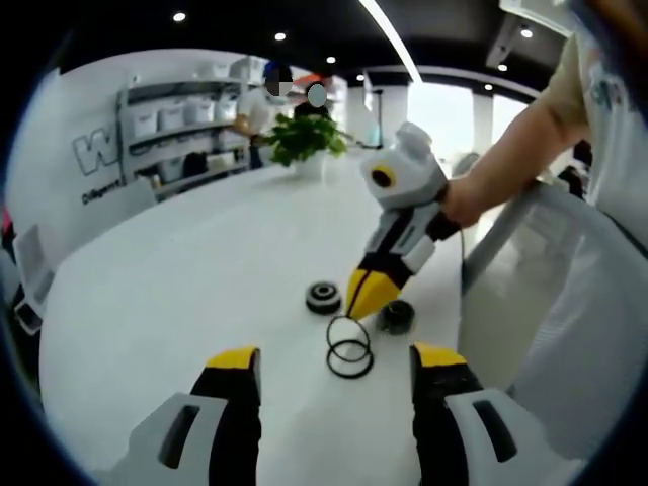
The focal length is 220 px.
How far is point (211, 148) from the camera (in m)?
2.270
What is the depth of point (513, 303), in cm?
109.9
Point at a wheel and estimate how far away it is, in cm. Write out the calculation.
Pixel: (324, 296)
Opposite edges: (323, 281), (323, 314)
Size in pixels = 314 - 281 = 33 px
Real size ≈ 3.9 cm
Distance = focal length · real size / size in pixels = 220 · 3.9 / 33 = 26.0 cm
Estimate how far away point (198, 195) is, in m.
0.802
